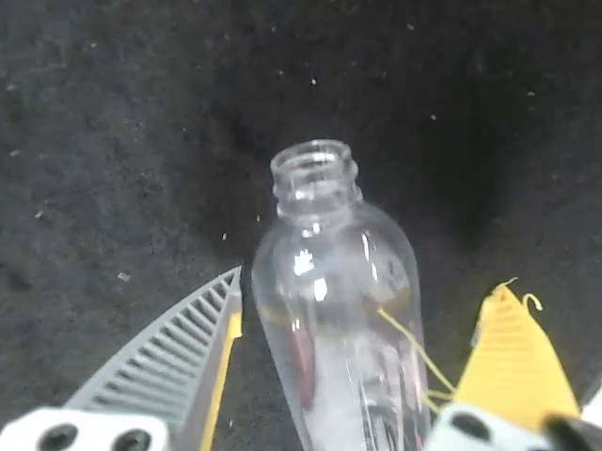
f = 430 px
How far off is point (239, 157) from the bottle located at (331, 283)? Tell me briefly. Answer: 4.2 cm or so.
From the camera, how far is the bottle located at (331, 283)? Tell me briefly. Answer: Approximately 11.4 cm.
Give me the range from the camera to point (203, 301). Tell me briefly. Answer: It's about 11.3 cm away.
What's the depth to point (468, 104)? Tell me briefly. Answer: 11.7 cm, roughly.
